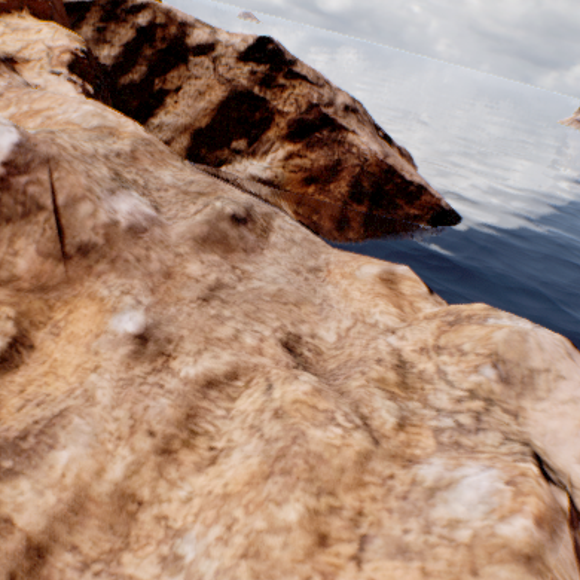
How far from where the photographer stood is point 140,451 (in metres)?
7.42

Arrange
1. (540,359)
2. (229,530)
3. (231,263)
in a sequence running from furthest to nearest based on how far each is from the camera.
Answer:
(231,263), (540,359), (229,530)

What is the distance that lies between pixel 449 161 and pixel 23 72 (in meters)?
54.8

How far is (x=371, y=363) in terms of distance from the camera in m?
9.47

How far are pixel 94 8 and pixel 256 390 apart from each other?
41550 mm

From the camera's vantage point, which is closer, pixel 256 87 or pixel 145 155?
pixel 145 155

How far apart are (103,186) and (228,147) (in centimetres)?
3130

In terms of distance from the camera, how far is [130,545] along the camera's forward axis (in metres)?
6.46

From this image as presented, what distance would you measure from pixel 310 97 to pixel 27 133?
109 feet

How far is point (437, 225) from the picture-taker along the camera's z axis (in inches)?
1668

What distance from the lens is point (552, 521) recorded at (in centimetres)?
625

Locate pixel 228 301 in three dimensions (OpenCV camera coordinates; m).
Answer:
(-1.41, 0.28, 10.56)

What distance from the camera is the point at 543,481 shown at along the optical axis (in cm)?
705

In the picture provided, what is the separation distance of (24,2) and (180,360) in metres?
33.4

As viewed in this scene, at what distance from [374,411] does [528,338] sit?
3.68 metres

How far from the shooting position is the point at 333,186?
134 ft

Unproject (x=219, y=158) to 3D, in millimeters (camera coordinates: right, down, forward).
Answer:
(-6075, -10692, 40841)

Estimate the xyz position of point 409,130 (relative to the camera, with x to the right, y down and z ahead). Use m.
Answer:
(18.45, -24.79, 82.51)

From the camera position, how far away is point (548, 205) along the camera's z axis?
5971 cm

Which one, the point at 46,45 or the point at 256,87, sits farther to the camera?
the point at 256,87

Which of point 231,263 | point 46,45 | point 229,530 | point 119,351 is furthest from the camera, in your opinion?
point 46,45

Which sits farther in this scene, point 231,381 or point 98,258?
point 98,258

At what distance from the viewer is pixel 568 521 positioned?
6.53 metres
